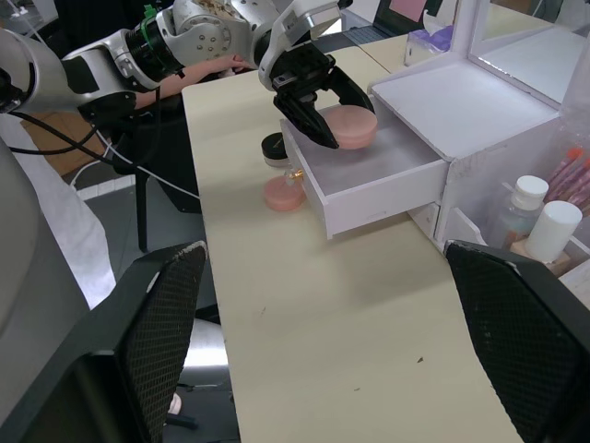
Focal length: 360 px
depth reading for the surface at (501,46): 387 millimetres
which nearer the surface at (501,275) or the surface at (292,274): the surface at (501,275)
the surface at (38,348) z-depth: 214 millimetres
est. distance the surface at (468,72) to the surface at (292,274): 296 millimetres
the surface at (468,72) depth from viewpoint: 401 millimetres
